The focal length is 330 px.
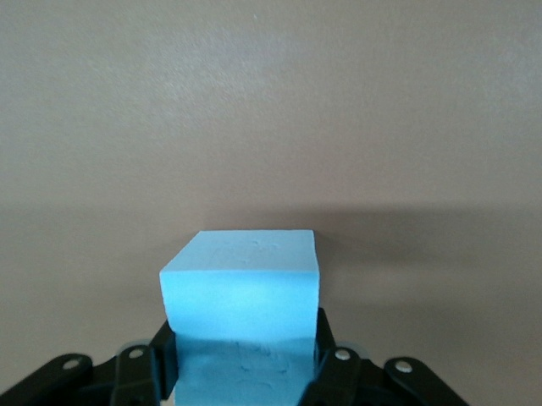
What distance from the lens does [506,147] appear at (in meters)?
0.17

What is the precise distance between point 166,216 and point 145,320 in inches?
2.55

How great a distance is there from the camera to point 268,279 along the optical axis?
0.403 feet

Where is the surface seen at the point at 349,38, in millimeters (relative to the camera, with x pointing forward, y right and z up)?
(162, 38, 83)

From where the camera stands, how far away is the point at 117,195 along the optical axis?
0.18 metres

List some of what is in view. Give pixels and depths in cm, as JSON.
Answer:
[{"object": "blue block", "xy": [241, 292], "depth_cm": 12.5}]

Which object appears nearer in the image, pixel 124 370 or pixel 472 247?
pixel 124 370

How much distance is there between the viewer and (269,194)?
17.7 cm

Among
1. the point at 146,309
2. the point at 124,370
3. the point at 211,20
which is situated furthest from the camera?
the point at 146,309

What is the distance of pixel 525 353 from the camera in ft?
0.59

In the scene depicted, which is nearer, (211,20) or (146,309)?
(211,20)

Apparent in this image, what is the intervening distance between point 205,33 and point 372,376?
17.0 cm

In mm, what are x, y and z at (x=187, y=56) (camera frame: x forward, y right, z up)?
(169, -44, 77)

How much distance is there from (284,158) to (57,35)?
13.6cm

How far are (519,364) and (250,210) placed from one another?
174mm

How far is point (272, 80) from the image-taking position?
0.17 m

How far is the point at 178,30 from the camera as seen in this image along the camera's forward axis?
167mm

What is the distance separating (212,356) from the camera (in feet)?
0.43
